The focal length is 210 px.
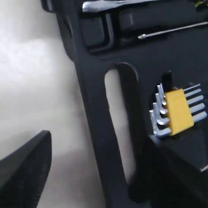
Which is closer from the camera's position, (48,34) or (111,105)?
(48,34)

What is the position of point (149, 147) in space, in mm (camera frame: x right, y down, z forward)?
(22, 21, 109)

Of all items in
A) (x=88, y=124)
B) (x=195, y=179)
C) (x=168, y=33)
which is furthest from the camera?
(x=168, y=33)

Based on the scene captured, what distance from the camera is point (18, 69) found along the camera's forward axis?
13.1 centimetres

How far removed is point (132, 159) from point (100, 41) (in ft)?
0.312

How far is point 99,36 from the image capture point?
0.479 feet

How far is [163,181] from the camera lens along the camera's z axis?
0.091 metres

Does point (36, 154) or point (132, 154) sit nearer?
point (36, 154)

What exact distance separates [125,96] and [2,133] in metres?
0.090

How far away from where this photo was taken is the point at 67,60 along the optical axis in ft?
0.474

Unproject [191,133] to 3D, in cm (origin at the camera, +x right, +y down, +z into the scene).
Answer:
(7.0, 2.4, 17.8)

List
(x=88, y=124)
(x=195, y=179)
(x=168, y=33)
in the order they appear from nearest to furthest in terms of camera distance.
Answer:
(x=195, y=179)
(x=88, y=124)
(x=168, y=33)

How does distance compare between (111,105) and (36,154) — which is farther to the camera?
(111,105)

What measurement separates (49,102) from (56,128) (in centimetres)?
1.8

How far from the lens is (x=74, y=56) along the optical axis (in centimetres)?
12.4

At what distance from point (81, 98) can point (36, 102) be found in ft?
0.103

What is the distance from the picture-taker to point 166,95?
16.2 cm

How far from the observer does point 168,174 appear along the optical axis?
0.086 m

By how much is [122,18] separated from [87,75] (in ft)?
0.167

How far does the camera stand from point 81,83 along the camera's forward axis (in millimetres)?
125

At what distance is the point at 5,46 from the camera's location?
0.126 meters

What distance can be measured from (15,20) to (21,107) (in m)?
0.054

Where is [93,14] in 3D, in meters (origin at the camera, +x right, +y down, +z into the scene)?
(-0.007, -0.060, 0.141)
